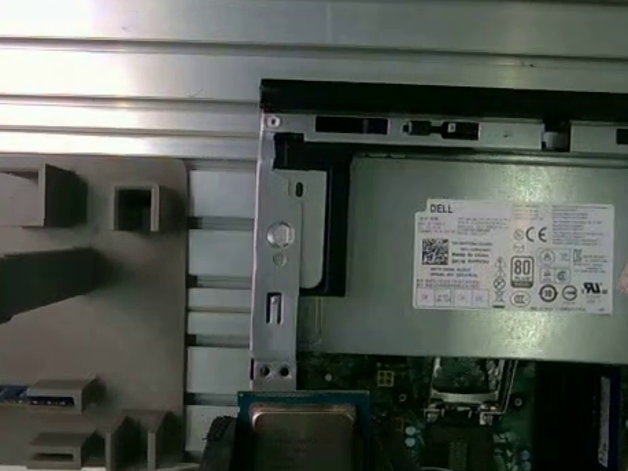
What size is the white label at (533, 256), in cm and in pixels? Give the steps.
Real size ≈ 7.7 cm
Edge pixels: (414, 253), (611, 259)
Size in pixels = √((611 − 414)² + (259 − 253)²) = 197 px
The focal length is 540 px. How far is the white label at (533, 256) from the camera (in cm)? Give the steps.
Distance = focal length × real size ÷ size in pixels = 540 × 7.7 ÷ 197 = 21.1 cm
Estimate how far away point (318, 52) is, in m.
0.371
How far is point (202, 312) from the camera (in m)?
0.369
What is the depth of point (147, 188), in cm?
32.8
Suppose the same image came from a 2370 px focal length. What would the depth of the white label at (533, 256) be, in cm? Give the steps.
Distance = focal length × real size ÷ size in pixels = 2370 × 7.7 ÷ 197 = 92.6 cm
